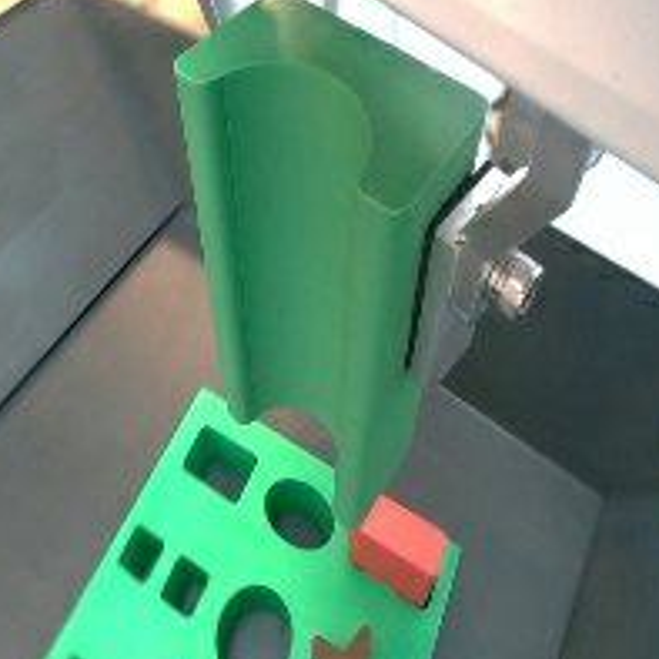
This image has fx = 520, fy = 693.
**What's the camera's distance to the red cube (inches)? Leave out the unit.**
12.9

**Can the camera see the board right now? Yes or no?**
Yes

